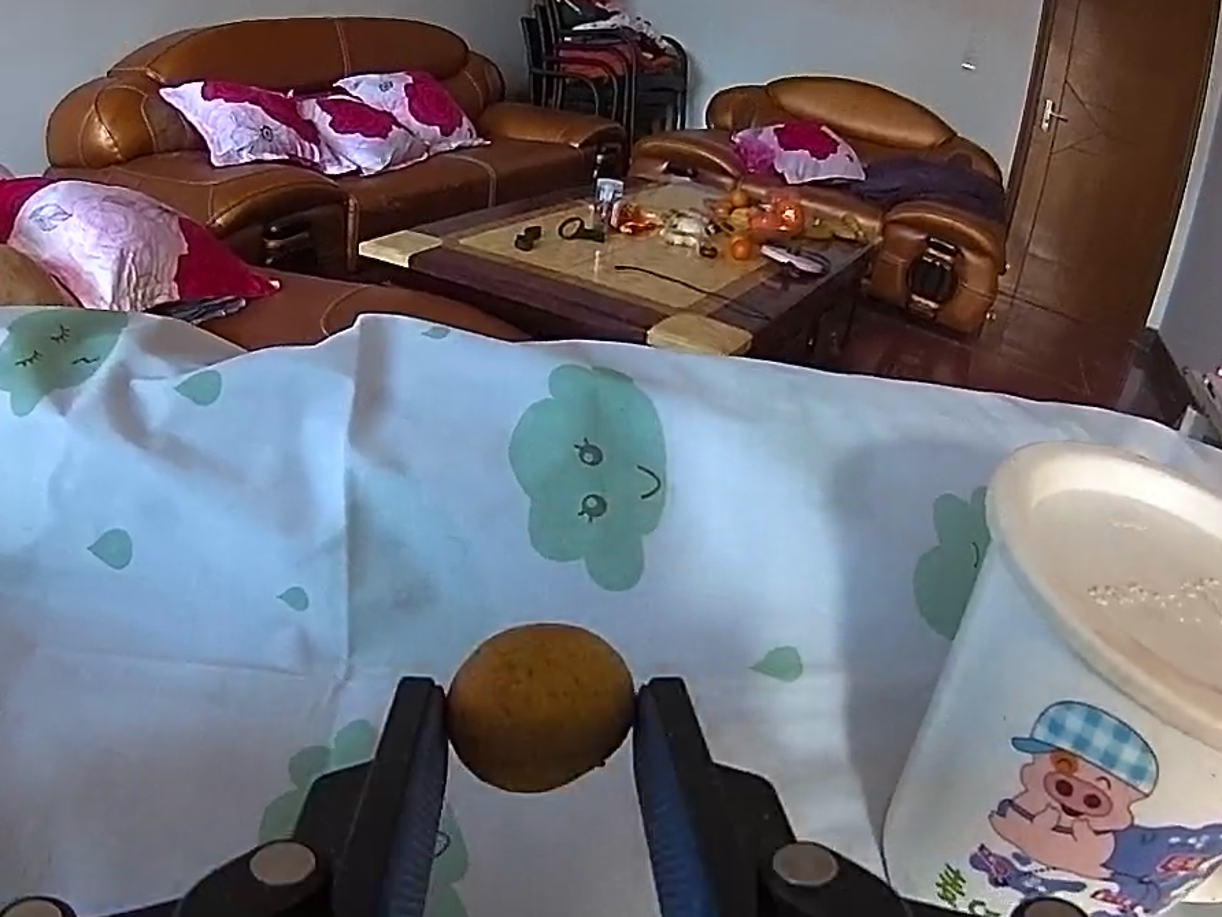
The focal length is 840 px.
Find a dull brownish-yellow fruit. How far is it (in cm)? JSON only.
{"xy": [539, 705], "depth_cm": 11.4}
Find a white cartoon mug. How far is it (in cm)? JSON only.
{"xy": [1128, 709], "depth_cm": 10.6}
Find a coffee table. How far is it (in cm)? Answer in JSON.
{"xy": [633, 254], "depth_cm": 168.6}
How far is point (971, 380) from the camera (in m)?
2.655
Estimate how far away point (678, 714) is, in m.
0.107
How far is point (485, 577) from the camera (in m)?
0.225
